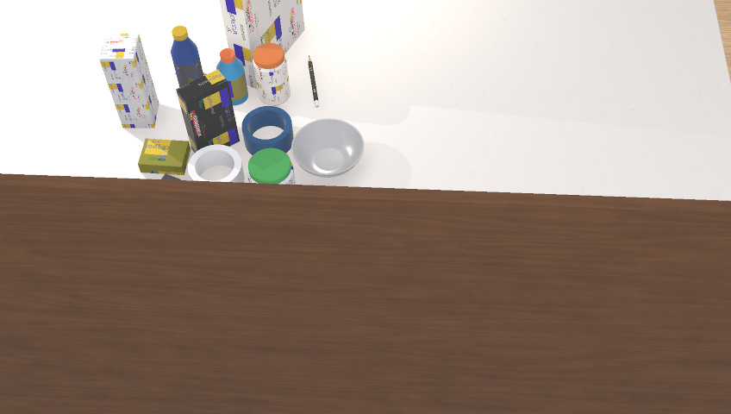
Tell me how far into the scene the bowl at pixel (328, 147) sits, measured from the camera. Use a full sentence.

The camera sees the bowl at pixel (328, 147) at a depth of 1.96 metres.

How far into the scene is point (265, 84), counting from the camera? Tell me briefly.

Point (265, 84) appears at a camera distance of 1.97 metres.

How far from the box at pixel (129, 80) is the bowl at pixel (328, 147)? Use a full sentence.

Measured point to point, the bowl at pixel (328, 147) and the box at pixel (129, 80) are 0.41 metres apart.

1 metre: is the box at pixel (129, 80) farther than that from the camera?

Yes

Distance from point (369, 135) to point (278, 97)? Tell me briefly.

Straight-line distance, point (278, 97) to point (369, 135): 0.20 metres.

